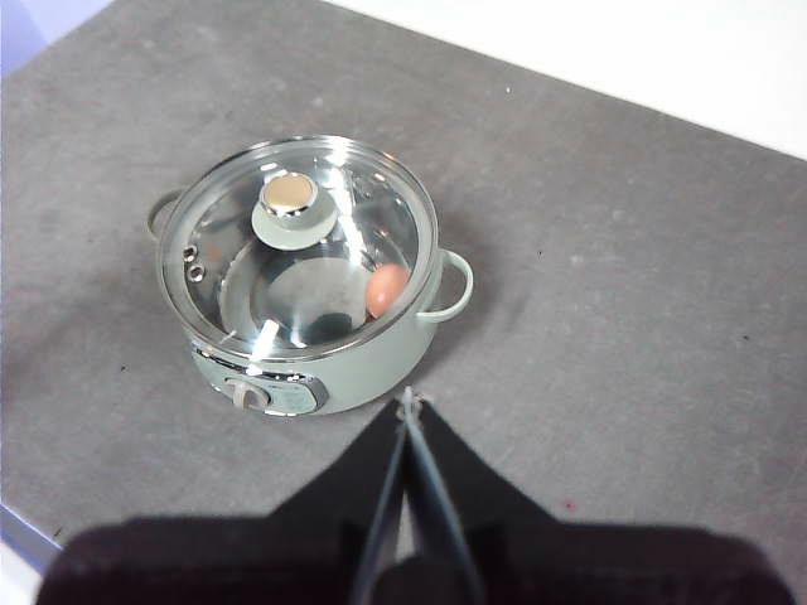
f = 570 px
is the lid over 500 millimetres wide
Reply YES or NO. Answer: NO
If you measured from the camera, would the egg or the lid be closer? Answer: The lid
